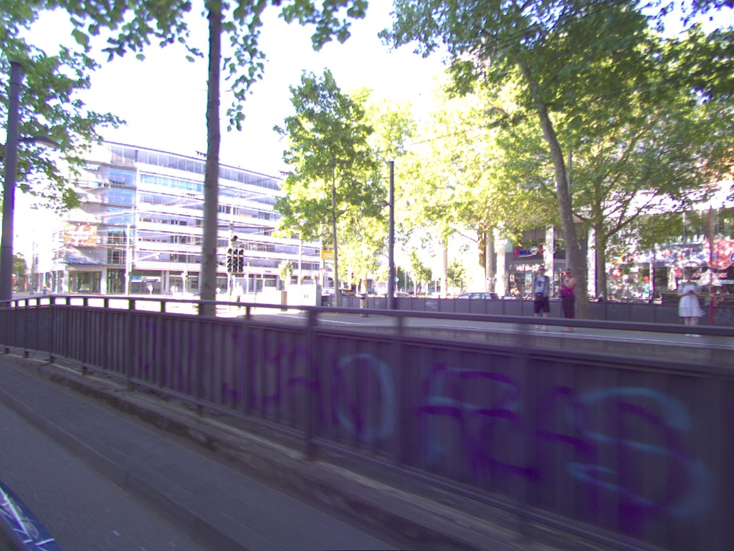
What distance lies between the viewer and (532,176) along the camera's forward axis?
32419 millimetres

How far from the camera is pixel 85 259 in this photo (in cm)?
7399

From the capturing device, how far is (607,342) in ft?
34.6

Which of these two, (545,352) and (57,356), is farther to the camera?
(545,352)

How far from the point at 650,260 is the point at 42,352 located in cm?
5860

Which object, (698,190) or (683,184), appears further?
(698,190)

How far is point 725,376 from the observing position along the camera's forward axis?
26.2 ft

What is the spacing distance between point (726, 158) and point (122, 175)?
82.0 m

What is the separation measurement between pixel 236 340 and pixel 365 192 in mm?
12249

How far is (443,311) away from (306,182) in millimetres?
10194

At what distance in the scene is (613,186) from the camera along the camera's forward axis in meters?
30.1

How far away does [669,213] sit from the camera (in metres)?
32.2

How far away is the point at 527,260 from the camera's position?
61471 millimetres

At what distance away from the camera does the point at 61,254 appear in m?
77.7

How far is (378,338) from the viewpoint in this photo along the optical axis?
13881mm

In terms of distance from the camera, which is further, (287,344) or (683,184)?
(683,184)

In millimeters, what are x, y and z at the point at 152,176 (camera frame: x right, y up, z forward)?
(-37195, 16774, 79961)

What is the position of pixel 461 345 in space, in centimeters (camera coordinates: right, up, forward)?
(254, -182, 1225)

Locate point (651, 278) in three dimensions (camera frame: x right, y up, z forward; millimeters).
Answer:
(31861, -340, 51047)

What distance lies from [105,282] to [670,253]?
81.5m

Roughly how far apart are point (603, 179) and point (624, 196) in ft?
7.59

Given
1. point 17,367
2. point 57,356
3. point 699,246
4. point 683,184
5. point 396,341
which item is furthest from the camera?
point 699,246

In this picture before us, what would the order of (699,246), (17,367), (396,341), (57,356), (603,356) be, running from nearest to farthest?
1. (57,356)
2. (17,367)
3. (603,356)
4. (396,341)
5. (699,246)
